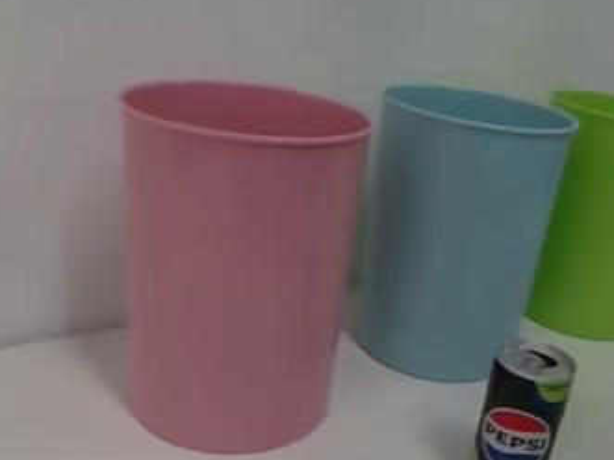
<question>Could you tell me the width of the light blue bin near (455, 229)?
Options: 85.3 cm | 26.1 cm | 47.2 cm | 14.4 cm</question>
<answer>14.4 cm</answer>
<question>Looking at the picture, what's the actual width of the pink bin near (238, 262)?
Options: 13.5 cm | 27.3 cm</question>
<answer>13.5 cm</answer>
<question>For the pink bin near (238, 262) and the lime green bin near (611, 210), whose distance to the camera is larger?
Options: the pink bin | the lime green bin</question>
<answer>the lime green bin</answer>
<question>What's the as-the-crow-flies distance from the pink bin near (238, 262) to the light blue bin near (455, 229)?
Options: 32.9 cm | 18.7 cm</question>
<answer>18.7 cm</answer>
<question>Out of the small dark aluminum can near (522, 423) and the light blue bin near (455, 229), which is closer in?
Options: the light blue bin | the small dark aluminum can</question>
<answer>the small dark aluminum can</answer>
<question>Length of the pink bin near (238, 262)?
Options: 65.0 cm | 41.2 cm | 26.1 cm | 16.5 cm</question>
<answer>26.1 cm</answer>
